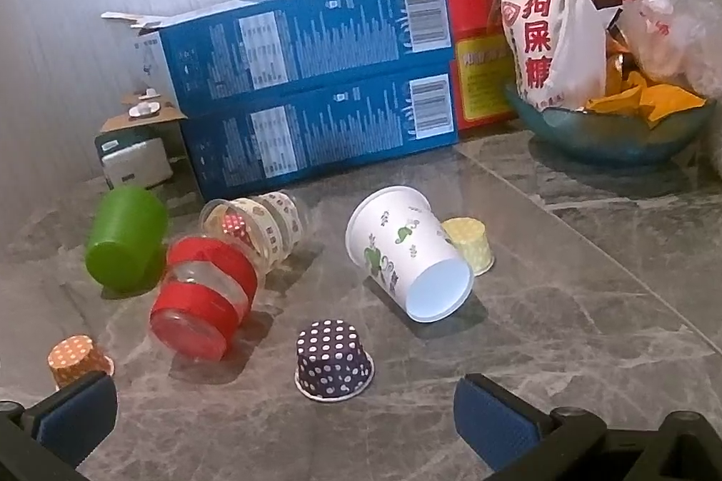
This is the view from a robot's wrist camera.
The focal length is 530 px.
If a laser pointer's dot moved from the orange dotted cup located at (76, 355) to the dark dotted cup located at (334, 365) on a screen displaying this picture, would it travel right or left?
Right

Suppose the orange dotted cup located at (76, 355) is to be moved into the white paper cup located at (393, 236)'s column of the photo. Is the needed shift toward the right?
Yes

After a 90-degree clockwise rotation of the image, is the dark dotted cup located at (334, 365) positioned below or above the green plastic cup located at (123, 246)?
Below

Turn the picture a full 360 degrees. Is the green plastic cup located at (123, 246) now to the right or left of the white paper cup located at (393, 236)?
Left

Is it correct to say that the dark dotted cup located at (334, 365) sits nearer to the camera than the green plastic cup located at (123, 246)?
Yes

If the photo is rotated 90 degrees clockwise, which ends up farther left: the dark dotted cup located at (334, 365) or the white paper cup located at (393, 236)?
The dark dotted cup

